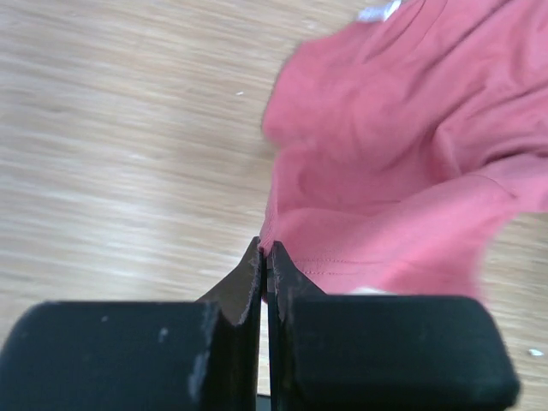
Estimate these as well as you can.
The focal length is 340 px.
Q1. Estimate the distance between the camera and the spot at pixel 240,26. Round it. Write numbers in words.
A1. Thirty-two centimetres

Q2. How far is the spot at pixel 354,74 located from the spot at pixel 240,26? Round it. Write numbers in words.
A2. Twelve centimetres

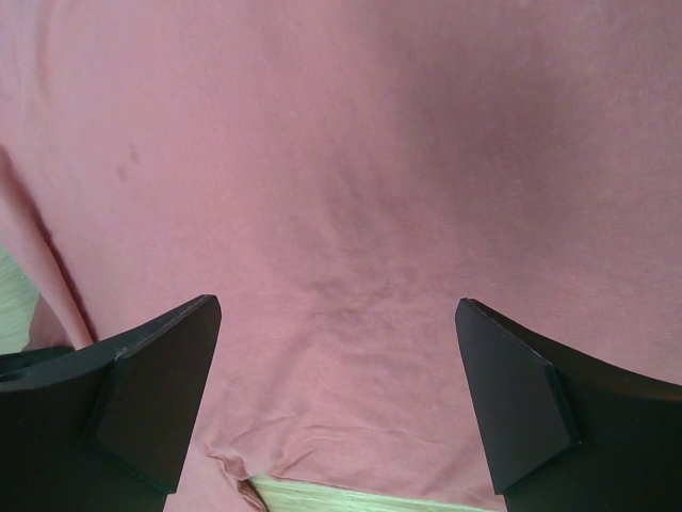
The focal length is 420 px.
Q3. Estimate the distance between the camera and the spot at pixel 323,400. Round it. Write numbers in words.
A3. Twenty-seven centimetres

Q4. How far is the spot at pixel 546,228 located from the spot at pixel 92,472? Round it. Write numbers in words.
A4. Seventeen centimetres

